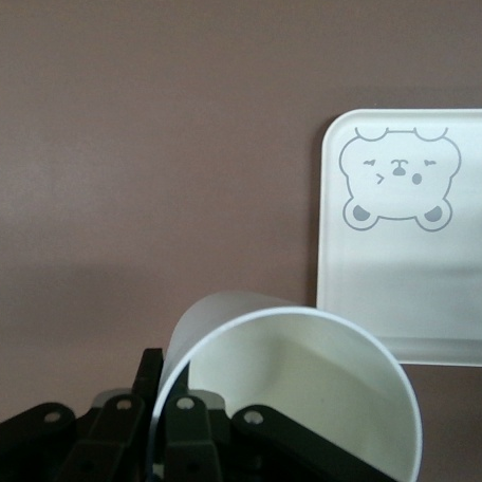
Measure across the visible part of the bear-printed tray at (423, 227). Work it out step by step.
Real size ~ 22.2 cm
Opposite edges: (421, 110), (421, 363)
Size in the image = 363 - 110 = 253 px
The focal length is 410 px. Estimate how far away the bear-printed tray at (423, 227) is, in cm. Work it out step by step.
Depth = focal length * real size / size in the image = 410 * 22.2 / 253 = 36.0 cm
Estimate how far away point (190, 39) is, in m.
0.36
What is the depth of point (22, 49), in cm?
37.9
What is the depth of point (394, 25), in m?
0.35
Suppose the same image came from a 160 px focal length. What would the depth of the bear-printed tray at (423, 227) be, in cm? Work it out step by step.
Depth = focal length * real size / size in the image = 160 * 22.2 / 253 = 14.0 cm
